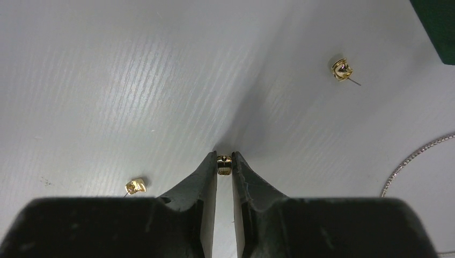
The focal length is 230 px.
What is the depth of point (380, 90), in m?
0.14
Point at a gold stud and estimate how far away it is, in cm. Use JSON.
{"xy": [223, 158], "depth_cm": 14.9}
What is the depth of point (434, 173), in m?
0.16
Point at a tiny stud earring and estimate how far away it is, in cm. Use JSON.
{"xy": [342, 70], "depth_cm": 12.8}
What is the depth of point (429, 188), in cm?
16.1
